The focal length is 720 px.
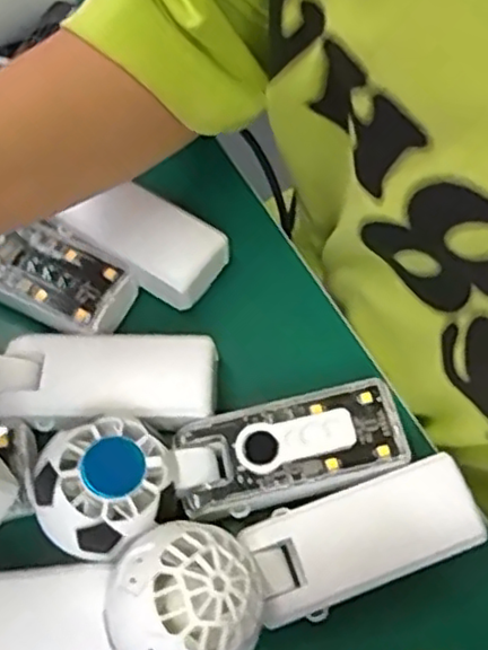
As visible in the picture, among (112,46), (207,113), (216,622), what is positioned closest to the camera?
(216,622)

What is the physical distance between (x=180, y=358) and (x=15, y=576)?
123 millimetres

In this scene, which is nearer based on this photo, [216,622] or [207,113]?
[216,622]

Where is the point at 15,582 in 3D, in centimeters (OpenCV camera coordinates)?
(-10.1, 11.4, 33.2)

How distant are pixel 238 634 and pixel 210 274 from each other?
0.190 m

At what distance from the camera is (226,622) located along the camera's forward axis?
28.3 centimetres

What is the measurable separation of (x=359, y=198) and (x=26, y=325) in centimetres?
20.7

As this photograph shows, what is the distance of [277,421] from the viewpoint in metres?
0.359

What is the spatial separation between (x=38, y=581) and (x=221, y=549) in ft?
0.300

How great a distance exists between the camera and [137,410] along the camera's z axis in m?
0.361

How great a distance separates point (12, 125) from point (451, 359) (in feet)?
0.692

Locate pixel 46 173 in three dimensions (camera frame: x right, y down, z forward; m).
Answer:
(-0.083, -0.065, 0.308)

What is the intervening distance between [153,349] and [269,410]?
6.6 cm

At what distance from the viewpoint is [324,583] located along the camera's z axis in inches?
12.77

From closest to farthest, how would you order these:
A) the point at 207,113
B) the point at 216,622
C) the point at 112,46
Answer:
the point at 216,622 → the point at 112,46 → the point at 207,113

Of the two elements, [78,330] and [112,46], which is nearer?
[112,46]

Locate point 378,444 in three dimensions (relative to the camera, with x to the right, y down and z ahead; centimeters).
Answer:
(6.6, 5.7, 35.1)

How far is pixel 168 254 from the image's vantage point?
389mm

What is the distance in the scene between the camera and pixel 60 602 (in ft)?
1.076

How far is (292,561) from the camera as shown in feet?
1.107

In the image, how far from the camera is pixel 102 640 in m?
0.321

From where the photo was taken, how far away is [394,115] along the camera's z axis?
25.6cm

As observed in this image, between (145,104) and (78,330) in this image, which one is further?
(78,330)
